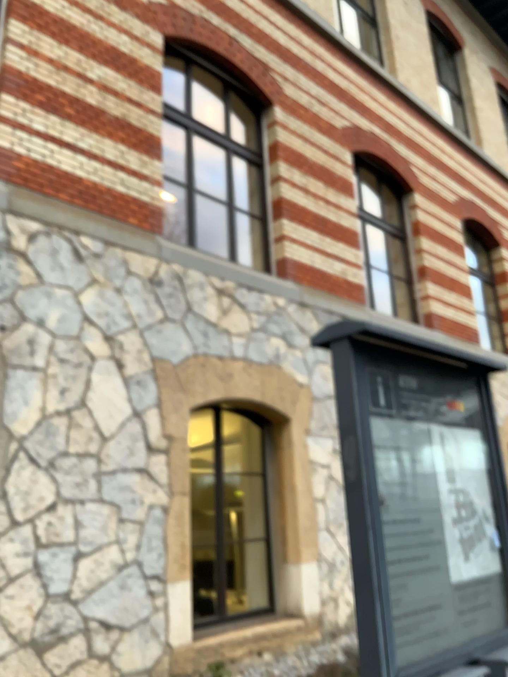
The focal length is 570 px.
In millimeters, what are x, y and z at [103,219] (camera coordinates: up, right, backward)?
(941, -1259, -4828)

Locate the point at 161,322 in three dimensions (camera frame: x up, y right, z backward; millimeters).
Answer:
(75, -793, -4977)

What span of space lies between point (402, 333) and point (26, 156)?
145 inches

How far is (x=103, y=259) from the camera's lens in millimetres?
4699

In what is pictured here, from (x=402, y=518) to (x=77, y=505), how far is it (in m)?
2.75

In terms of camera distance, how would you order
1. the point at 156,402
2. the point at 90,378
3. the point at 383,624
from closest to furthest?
the point at 383,624 < the point at 90,378 < the point at 156,402

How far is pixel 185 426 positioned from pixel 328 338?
10.1 feet

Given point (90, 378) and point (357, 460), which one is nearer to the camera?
point (357, 460)

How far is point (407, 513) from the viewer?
2035 mm

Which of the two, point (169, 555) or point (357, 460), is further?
point (169, 555)

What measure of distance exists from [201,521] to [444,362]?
3.07 m

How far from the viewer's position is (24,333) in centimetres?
406

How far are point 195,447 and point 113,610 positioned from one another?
1.39 meters

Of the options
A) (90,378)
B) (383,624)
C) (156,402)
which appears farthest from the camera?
(156,402)

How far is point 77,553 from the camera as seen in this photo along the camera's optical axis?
13.0ft

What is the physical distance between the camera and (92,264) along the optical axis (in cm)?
461

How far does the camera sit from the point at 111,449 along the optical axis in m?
4.34

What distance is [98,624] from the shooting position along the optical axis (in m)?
3.95

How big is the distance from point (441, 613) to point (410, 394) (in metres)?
0.79

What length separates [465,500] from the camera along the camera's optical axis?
234cm

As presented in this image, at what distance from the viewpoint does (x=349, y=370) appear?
6.51 ft

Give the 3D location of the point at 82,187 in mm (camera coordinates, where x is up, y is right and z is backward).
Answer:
(1217, -1448, -4863)
